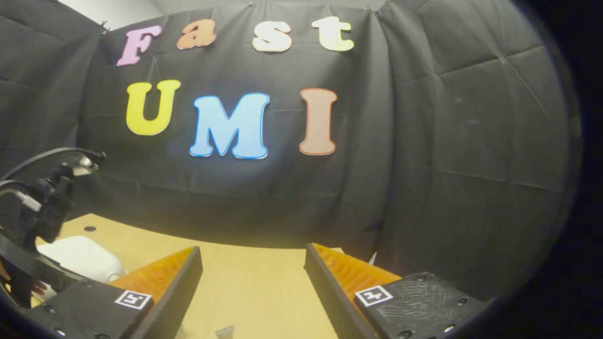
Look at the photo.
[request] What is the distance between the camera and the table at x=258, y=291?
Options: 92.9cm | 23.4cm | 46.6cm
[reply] 46.6cm
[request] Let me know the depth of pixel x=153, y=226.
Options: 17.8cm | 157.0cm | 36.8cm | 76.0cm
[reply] 76.0cm
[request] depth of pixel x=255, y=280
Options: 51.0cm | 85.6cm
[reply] 51.0cm
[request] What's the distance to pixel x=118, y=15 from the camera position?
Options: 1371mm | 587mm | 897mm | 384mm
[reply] 897mm
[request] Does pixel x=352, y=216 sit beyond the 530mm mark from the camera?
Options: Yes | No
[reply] Yes
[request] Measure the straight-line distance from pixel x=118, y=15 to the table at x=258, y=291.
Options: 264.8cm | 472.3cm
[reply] 264.8cm
